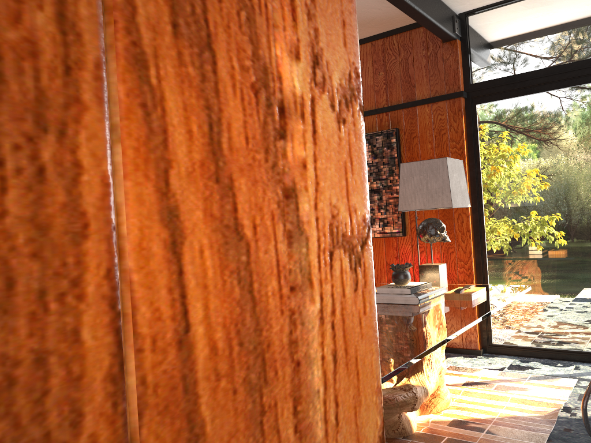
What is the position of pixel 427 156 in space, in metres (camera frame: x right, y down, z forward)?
(1.03, -0.51, 3.99)

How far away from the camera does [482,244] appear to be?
12.6 feet

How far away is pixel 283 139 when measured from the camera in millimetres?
208

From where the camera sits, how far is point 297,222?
213 millimetres

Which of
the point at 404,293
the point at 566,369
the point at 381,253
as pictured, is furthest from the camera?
the point at 381,253

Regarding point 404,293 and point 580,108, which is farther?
point 580,108

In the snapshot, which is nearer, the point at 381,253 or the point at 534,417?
the point at 534,417

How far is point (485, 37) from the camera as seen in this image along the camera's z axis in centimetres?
379

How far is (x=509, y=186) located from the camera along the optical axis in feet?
12.2

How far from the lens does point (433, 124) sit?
3.96 m

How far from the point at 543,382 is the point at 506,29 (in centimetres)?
244

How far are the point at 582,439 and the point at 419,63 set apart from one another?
2.82 metres

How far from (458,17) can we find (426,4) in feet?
2.14

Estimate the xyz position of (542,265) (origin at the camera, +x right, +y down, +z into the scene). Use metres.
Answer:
(1.74, 0.31, 3.61)

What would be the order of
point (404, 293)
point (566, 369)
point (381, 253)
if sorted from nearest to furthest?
1. point (404, 293)
2. point (566, 369)
3. point (381, 253)

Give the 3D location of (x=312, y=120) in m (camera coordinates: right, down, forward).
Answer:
(0.01, -0.04, 0.23)

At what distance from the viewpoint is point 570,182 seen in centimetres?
349

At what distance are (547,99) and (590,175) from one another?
60 cm

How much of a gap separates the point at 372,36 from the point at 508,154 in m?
1.48

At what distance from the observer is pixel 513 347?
12.3 ft

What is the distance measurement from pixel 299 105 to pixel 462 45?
13.4 feet

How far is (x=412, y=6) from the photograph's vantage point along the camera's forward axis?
3.19 m

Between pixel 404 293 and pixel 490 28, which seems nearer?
pixel 404 293
